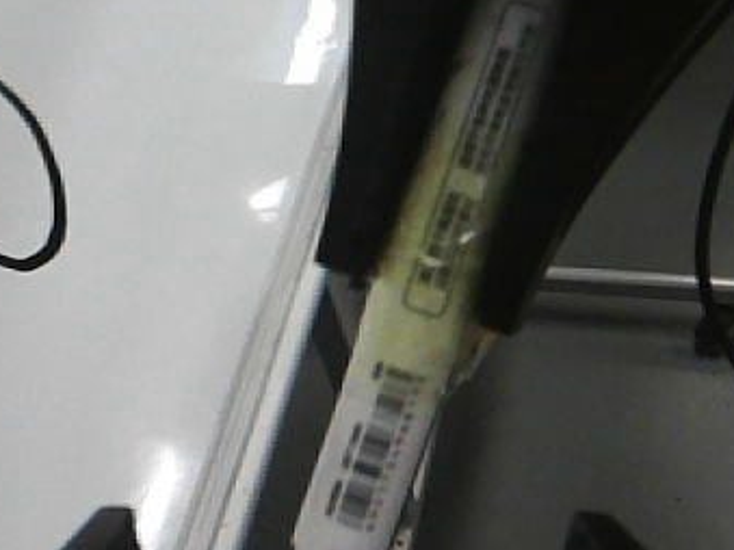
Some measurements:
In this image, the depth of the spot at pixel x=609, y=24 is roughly five inches.
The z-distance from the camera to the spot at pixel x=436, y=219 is six inches.
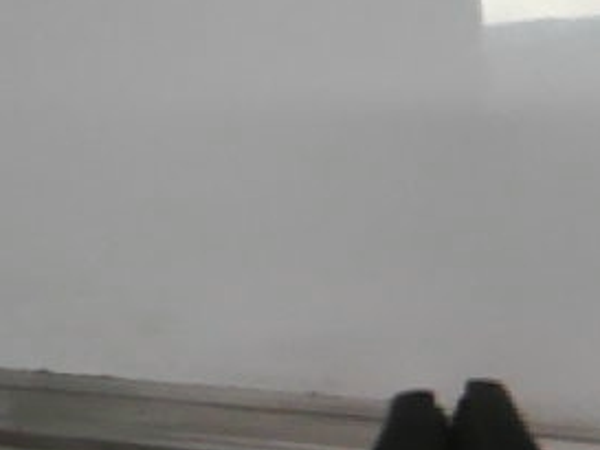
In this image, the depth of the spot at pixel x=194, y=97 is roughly nine inches.
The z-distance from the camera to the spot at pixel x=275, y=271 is eight inches.
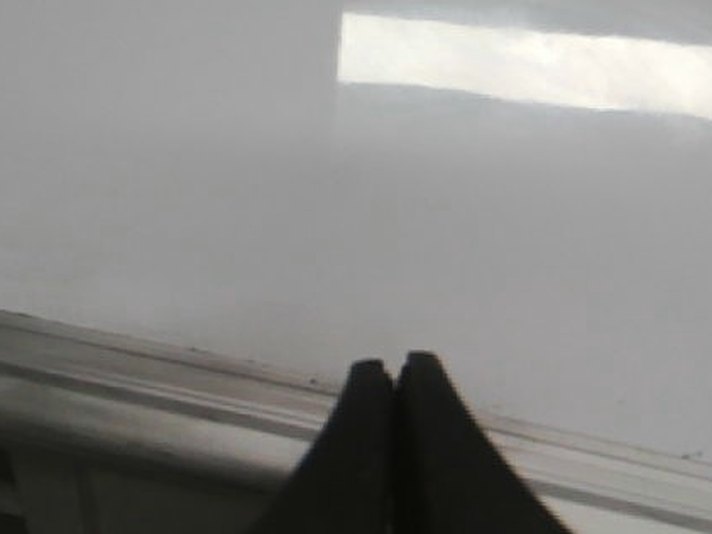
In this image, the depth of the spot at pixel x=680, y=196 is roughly eight inches.
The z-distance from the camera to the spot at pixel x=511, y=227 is eight inches.
